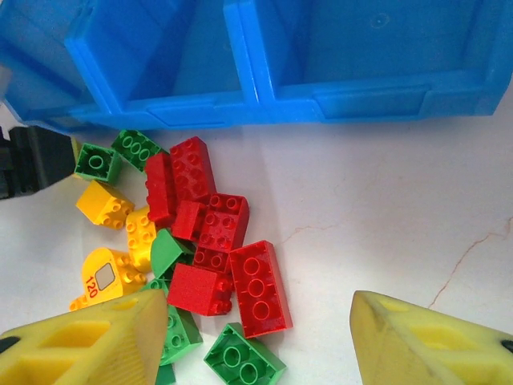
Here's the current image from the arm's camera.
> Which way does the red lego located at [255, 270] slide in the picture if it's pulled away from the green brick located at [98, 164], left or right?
right
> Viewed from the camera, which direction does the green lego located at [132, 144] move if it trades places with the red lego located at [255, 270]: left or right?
right
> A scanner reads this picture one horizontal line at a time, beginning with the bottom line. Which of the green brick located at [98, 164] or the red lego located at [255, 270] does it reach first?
the red lego
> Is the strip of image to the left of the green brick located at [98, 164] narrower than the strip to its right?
yes
